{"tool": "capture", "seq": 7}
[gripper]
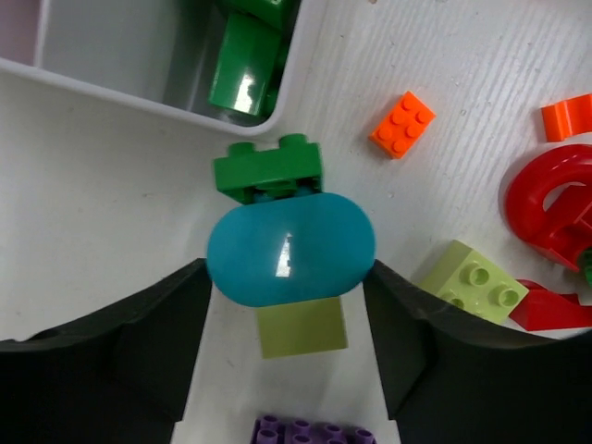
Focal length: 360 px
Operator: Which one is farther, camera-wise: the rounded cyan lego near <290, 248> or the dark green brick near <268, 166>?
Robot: The rounded cyan lego
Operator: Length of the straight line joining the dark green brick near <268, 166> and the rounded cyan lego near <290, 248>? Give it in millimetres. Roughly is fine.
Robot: About 34 mm
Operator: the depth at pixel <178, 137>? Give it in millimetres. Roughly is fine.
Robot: About 163 mm
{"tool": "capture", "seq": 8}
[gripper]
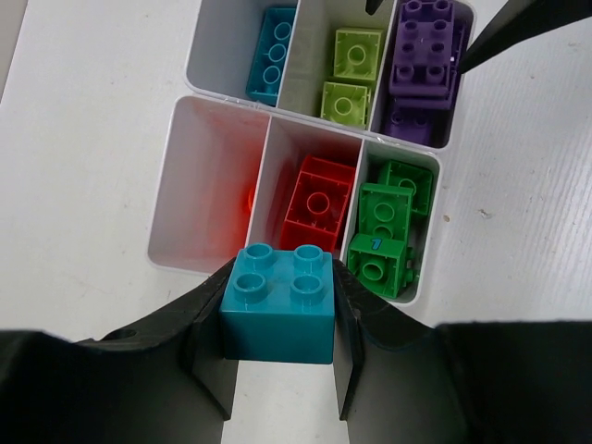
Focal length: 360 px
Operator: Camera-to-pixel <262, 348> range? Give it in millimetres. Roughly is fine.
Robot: About 100 mm
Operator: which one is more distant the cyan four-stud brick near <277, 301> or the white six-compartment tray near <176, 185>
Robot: The white six-compartment tray
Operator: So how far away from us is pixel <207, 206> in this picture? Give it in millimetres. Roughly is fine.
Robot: About 239 mm
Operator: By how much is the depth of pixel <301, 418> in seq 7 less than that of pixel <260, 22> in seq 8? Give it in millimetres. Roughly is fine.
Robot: 70 mm
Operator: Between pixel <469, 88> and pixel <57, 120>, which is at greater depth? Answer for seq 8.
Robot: Pixel <57, 120>
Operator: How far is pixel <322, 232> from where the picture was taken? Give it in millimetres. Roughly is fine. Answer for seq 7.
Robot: About 130 mm
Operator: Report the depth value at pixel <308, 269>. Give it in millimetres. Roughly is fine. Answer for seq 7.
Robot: About 131 mm
